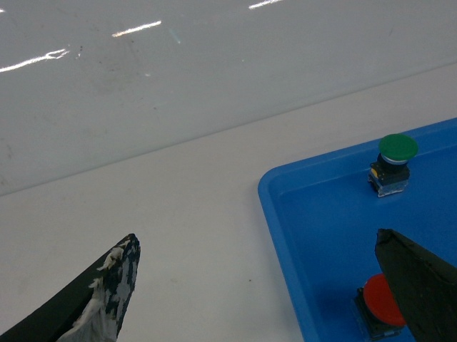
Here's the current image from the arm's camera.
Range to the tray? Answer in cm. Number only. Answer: 35.8
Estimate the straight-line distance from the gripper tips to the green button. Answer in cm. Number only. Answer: 27.4
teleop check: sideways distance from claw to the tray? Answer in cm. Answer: 10.1 to the right
